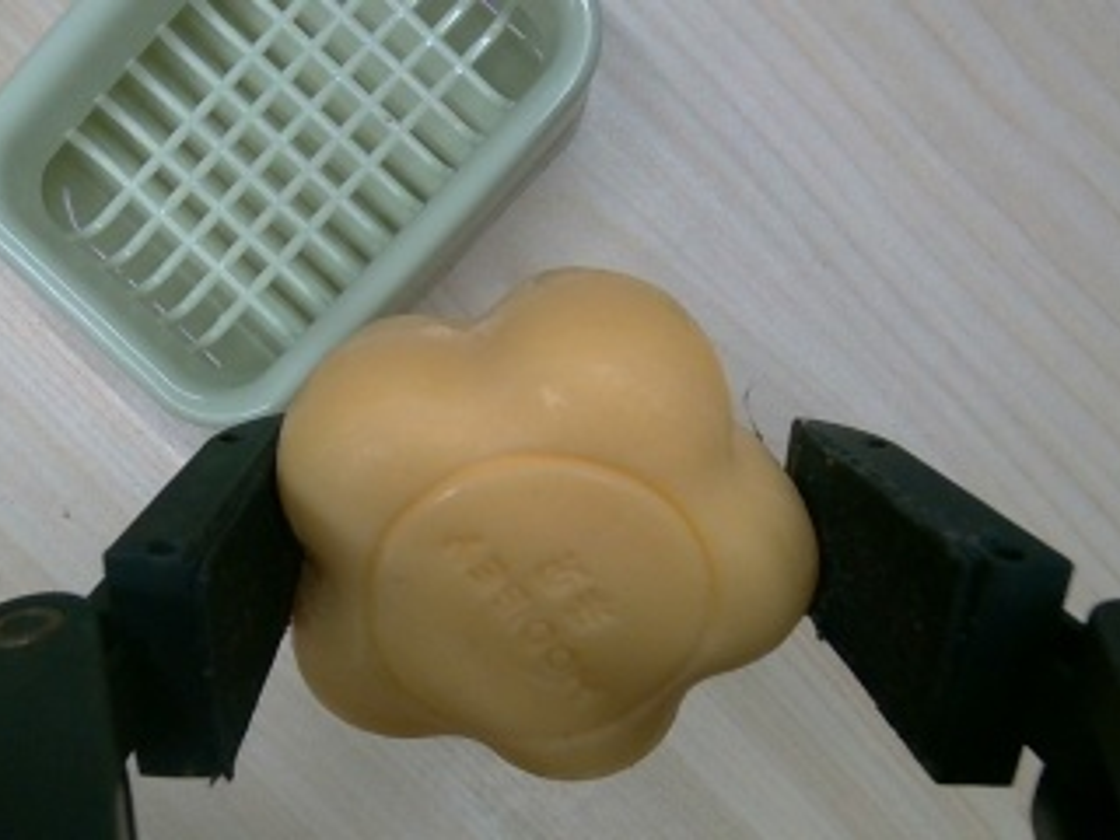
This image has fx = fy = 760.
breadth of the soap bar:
5.7 centimetres.
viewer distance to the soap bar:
7.3 centimetres.
